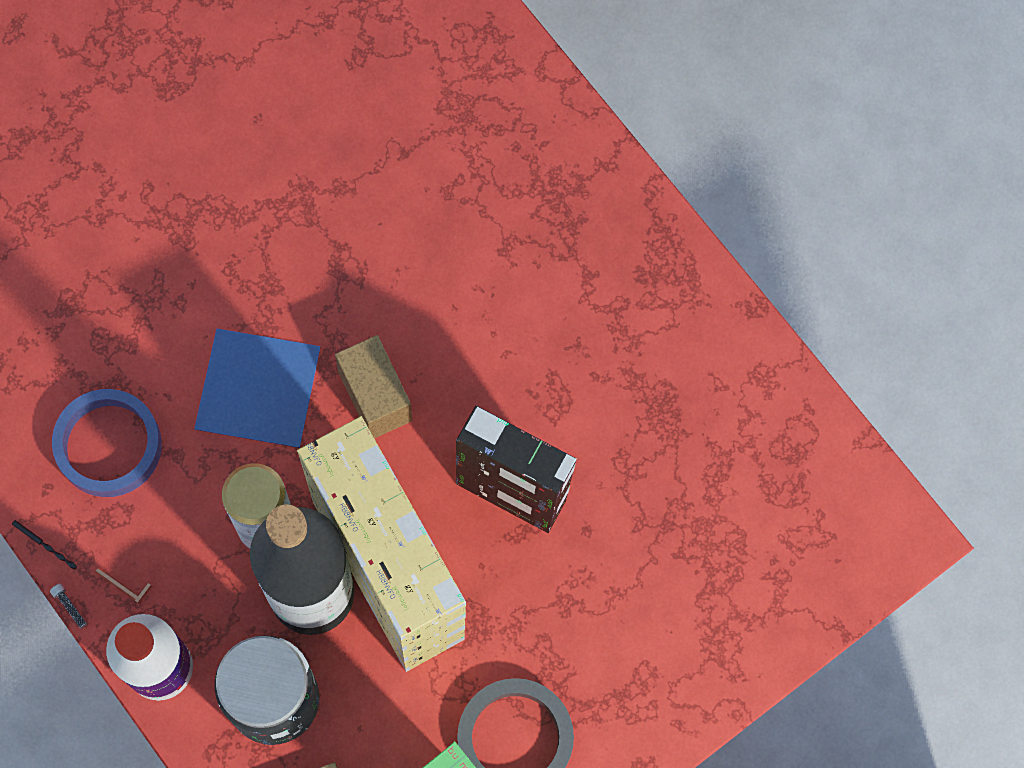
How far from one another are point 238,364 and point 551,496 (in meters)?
0.351

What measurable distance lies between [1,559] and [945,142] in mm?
1393

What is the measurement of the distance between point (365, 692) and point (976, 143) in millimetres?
1424

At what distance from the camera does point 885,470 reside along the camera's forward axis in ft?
6.170

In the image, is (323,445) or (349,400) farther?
(349,400)

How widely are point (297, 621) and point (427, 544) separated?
177mm

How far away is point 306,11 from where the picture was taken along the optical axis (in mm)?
1988

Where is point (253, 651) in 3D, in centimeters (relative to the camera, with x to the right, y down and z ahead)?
(-21.4, 22.1, 169.3)

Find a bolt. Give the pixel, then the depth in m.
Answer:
(67,604), 1.817 m

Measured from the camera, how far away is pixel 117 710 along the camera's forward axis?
8.527 ft

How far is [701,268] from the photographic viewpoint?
1.928 meters

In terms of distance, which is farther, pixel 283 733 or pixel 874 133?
pixel 874 133

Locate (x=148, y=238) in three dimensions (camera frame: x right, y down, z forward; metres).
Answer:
(-0.341, -0.136, 1.921)

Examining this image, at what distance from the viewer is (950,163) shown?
2833mm

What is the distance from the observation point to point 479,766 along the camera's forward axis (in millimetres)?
1774

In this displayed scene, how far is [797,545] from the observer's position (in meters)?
1.859

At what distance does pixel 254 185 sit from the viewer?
193.8 centimetres

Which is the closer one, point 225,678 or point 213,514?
point 225,678
